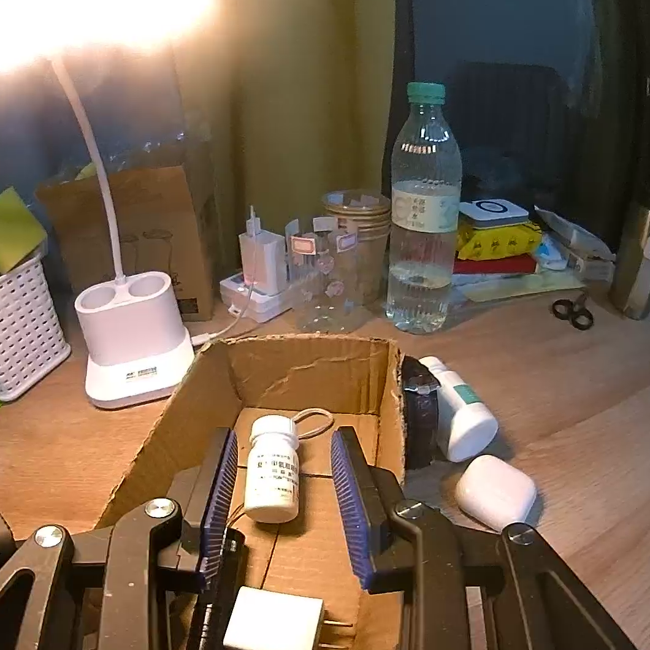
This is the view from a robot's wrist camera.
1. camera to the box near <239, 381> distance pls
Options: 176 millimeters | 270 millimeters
270 millimeters
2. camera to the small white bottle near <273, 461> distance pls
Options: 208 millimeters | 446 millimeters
208 millimeters
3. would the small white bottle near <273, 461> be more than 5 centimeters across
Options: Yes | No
No
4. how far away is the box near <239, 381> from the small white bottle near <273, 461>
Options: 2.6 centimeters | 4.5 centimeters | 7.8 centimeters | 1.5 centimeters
7.8 centimeters
